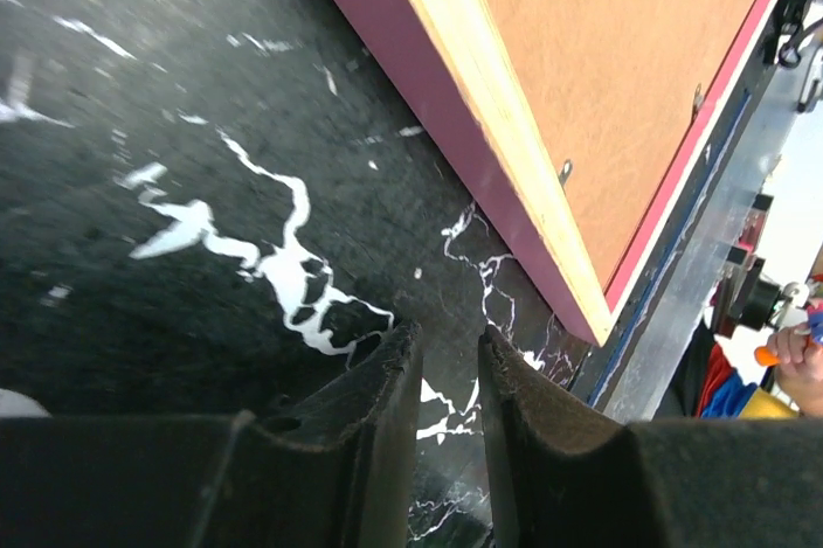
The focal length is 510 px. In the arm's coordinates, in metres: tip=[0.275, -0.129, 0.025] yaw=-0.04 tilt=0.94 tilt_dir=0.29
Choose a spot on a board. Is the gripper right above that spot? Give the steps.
Board: at (545, 81)
Where the gripper would land: (422, 319)
Gap right in the image ~ 0.042 m
Gap up in the image ~ 0.064 m
Image right, in the arm's axes = (cos(yaw), sin(yaw)) = (cos(-0.04), sin(-0.04)) = (0.999, -0.040)
Image up, in the arm's axes = (-sin(yaw), cos(yaw)) = (0.040, 0.999)
Move = gap right * image right + gap up * image up = 0.042 * (0.999, -0.040) + 0.064 * (0.040, 0.999) = (0.045, 0.062) m
New position = tip + move = (0.275, -0.129) + (0.045, 0.062) = (0.320, -0.067) m
Length of the move = sqrt(0.045**2 + 0.062**2) = 0.077 m
Lined up (within 0.02 m)? 0.077 >= 0.02, so no
